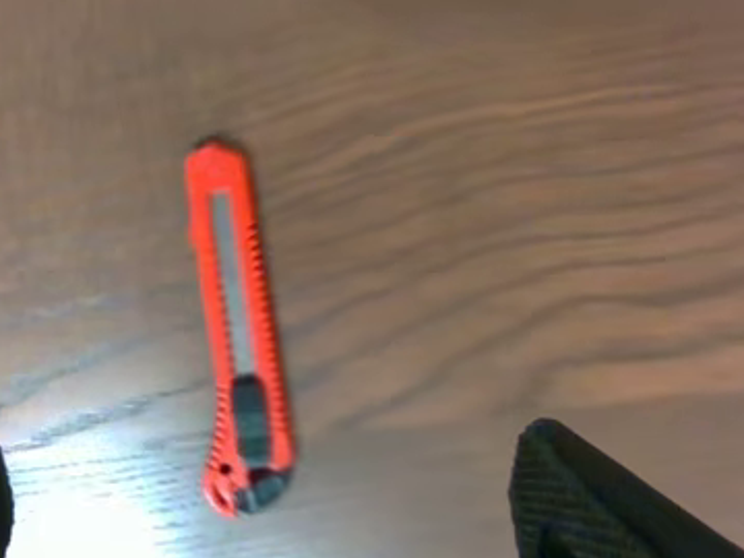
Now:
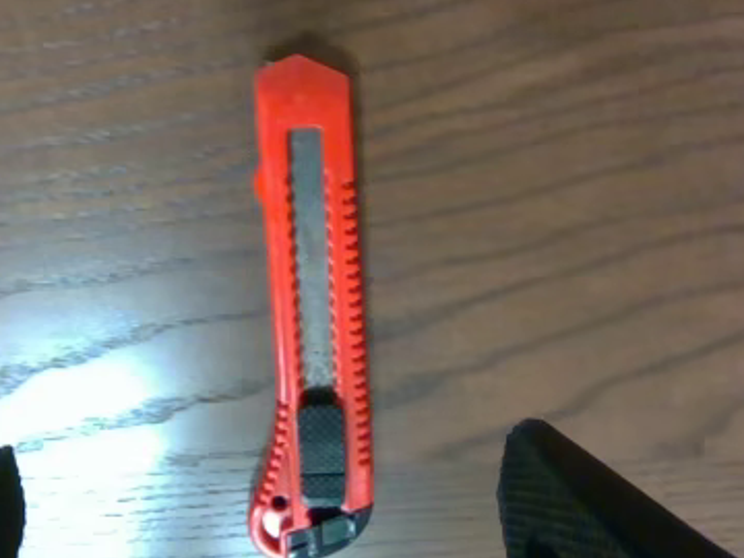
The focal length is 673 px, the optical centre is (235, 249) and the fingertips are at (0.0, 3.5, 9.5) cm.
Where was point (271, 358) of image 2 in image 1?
[209, 354]
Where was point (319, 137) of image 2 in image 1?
[228, 196]
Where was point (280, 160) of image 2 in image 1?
[204, 213]
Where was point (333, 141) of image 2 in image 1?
[238, 198]
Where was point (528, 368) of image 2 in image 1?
[393, 353]
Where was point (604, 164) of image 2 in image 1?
[420, 204]
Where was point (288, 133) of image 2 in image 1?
[208, 195]
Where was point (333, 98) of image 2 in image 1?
[235, 169]
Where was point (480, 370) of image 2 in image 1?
[360, 357]
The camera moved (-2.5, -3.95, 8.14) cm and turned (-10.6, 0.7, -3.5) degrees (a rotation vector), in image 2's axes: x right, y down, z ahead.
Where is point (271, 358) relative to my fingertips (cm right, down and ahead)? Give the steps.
In image 1: (209, 354)
Lens distortion: small
Without the rotation = (209, 354) rotated by (10.6, -0.7, 3.5) degrees = (199, 227)
Shift in y = 227 - 358 = -131 px
Pixels from centre = 227 - 249 = -22 px
Depth = (focal length * move down - pixels from centre * move ahead) / shift = (673 * (-3.95) - (-22) * 8.14) / (-131) = (-2658.35 - (-179.08)) / (-131) = -2479.27 / (-131) = 18.9 cm
Right of the camera = (x - centre x) * depth / focal length = (271 - 235) * 18.9 / 673 = 1.0 cm
Down from the camera = (y - centre y) * depth / focal length = (358 - 249) * 18.9 / 673 = 3.1 cm
Offset = (right, down, depth) - fingertips = (1.0, 3.1, 18.9) - (0.0, 3.5, 9.5) = (1.0, -0.4, 9.4) cm
Between the fingers? no
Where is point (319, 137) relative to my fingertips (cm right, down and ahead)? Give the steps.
In image 1: (228, 196)
Lens distortion: small
Without the rotation = (228, 196) rotated by (10.6, -0.7, 3.5) degrees = (227, 67)
Shift in x = 227 - 319 = -92 px
Pixels from centre = 227 - 235 = -8 px
Depth = (focal length * move right - pixels from centre * move ahead) / shift = (673 * (-2.5) - (-8) * 8.14) / (-92) = (-1682.5 - (-65.12)) / (-92) = -1617.38 / (-92) = 17.6 cm
Right of the camera = (x - centre x) * depth / focal length = (319 - 235) * 17.6 / 673 = 2.2 cm
Down from the camera = (y - centre y) * depth / focal length = (137 - 249) * 17.6 / 673 = -2.9 cm
Offset = (right, down, depth) - fingertips = (2.2, -2.9, 17.6) - (0.0, 3.5, 9.5) = (2.2, -6.4, 8.1) cm
Between the fingers? no
